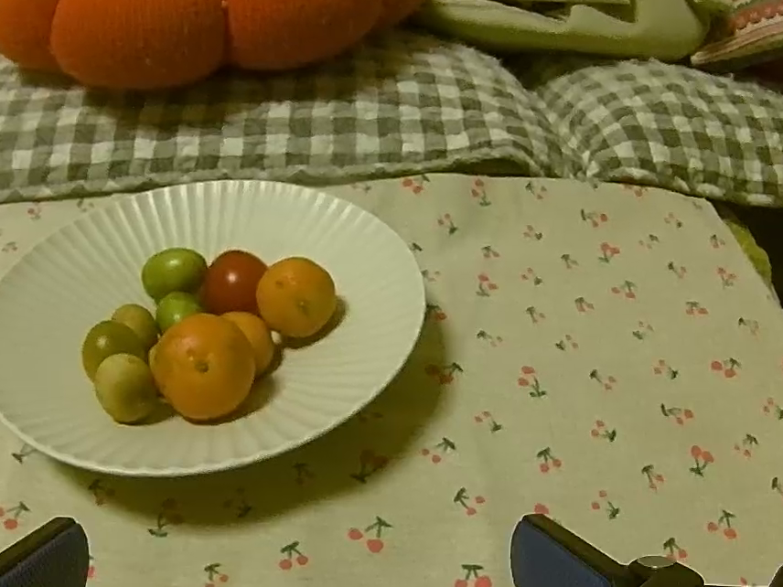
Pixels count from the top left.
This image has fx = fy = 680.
**Question:** Tell me how far into the scene the desk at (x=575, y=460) sits, measured from the camera. Measure in centimetres. Reply in plain English.
**Answer:** The desk lies at roughly 27.7 cm from the camera.

**Question:** How wide is the heaped fruit from the gripper's point of view, in centimetres? Reply in plain English.
**Answer:** The span of the heaped fruit from edge to edge is 4.1 cm.

**Question:** Kindly provide the distance between the heaped fruit at (x=200, y=341) and the desk. Measure in centimetres. Reply in plain English.
**Answer:** Between the heaped fruit and the desk, the distance is 16.6 cm.

**Question:** Estimate the distance from the camera to the plate. Measure in centimetres. Reply in plain English.
**Answer:** Seen from the camera, the plate lies at a depth of 27.0 cm.

**Question:** What's the distance to the heaped fruit from the camera position, in centimetres? Reply in plain English.
**Answer:** In this image, the depth of the heaped fruit is roughly 26.5 cm.

